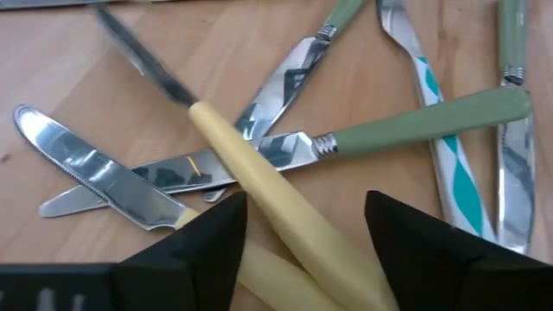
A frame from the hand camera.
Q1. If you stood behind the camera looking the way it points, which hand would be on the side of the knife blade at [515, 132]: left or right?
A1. right

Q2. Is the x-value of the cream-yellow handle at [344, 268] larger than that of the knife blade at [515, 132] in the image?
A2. no

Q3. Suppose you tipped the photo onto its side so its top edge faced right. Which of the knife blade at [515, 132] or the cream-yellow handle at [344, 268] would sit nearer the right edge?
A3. the knife blade

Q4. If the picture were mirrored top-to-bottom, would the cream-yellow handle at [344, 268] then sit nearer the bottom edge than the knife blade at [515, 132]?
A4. no

